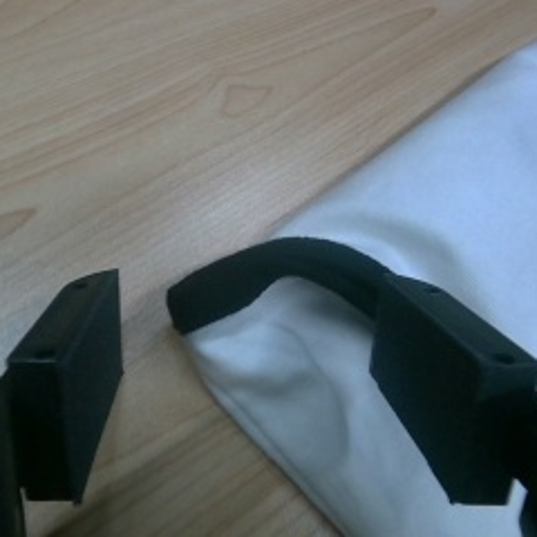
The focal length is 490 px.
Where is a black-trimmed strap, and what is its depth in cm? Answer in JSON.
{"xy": [220, 289], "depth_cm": 9.0}
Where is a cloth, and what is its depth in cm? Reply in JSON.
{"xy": [486, 209], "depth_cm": 11.5}
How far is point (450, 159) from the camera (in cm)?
11.8
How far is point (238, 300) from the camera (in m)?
0.092
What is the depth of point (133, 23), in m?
0.158
